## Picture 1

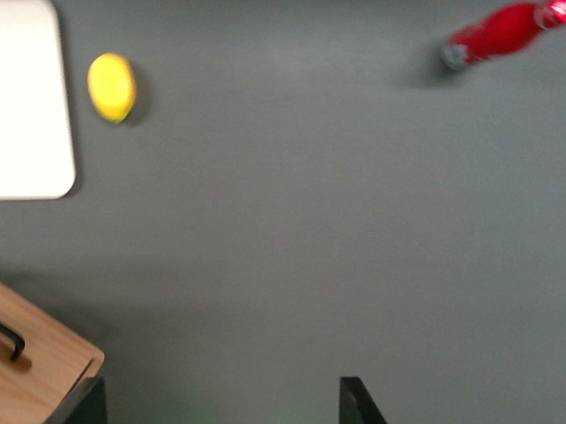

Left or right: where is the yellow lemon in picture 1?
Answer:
left
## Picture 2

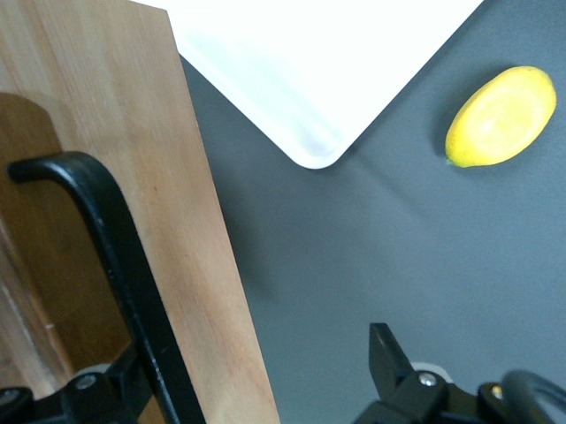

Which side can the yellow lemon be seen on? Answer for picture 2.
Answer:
right
